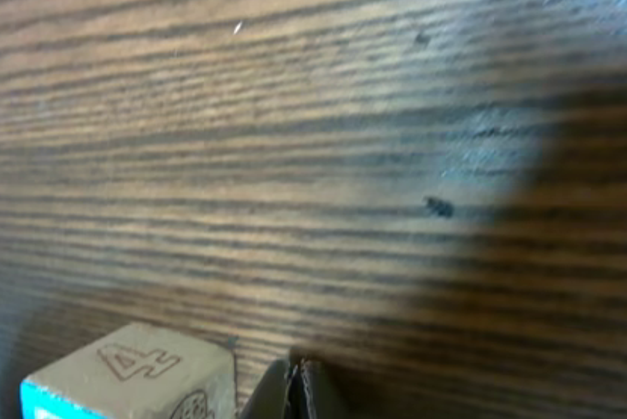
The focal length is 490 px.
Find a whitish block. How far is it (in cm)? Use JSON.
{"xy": [130, 404], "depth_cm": 8.7}
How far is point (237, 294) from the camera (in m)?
0.103
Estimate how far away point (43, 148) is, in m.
0.125
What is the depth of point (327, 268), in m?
0.092
